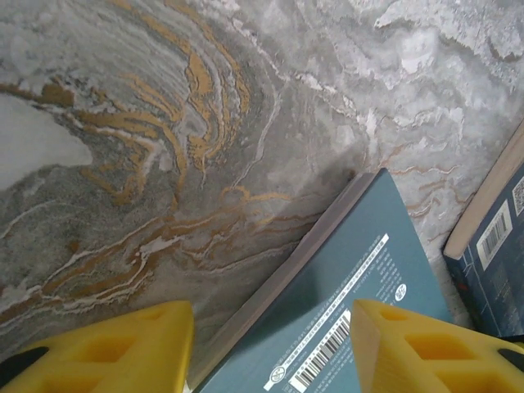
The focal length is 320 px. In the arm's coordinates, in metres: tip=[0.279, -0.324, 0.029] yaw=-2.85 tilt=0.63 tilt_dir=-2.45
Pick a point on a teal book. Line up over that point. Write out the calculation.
Teal book: pixel (286, 343)
Spot straight below the gripper: (270, 317)
Error right in the picture ≈ 0.005 m
Error up in the picture ≈ -0.010 m
Picture right, in the arm's axes = (cos(yaw), sin(yaw)) = (cos(-2.85), sin(-2.85)) = (-0.958, -0.287)
Picture up, in the arm's axes = (-sin(yaw), cos(yaw)) = (0.287, -0.958)
Move = error right × picture right + error up × picture up = 0.005 × (-0.958, -0.287) + (-0.010) × (0.287, -0.958) = (-0.008, 0.008) m
Goal = tip + move = (0.279, -0.324) + (-0.008, 0.008) = (0.271, -0.316) m
Distance to move = √((-0.008)² + 0.008²) = 0.011 m
Lined up before moving (within 0.02 m)? 0.011 < 0.02, so yes
